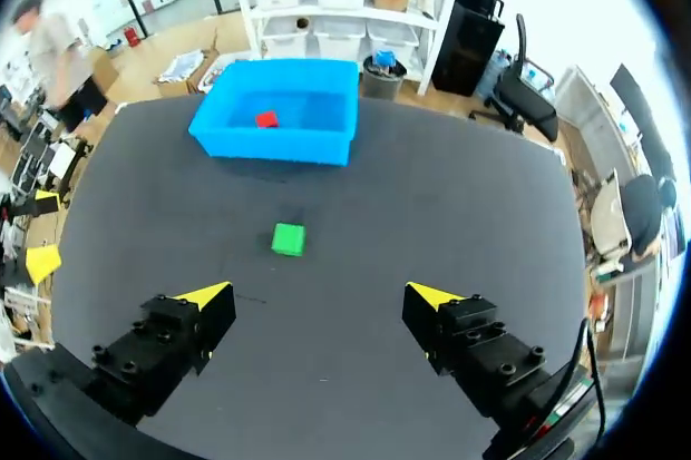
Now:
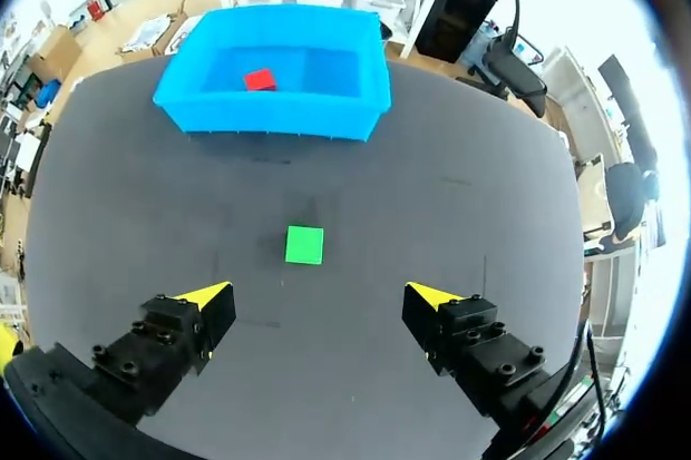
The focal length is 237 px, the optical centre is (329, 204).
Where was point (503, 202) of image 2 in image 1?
[477, 215]
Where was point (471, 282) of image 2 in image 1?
[439, 285]
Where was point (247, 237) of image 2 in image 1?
[250, 233]
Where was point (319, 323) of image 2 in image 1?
[295, 304]
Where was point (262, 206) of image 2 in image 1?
[263, 212]
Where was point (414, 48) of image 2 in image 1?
[430, 84]
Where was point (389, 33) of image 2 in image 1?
[404, 72]
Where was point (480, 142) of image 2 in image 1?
[456, 163]
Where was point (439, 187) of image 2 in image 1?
[408, 202]
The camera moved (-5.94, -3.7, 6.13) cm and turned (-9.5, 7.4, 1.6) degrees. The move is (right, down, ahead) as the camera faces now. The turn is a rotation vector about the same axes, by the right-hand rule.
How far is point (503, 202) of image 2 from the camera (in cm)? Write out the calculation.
Match in image 1: (477, 215)
Lens distortion: too large to triangulate
Estimated depth ≈ 25.1 cm
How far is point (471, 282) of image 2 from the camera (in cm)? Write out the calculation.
Match in image 1: (439, 285)
Lens distortion: too large to triangulate
Estimated depth ≈ 22.1 cm
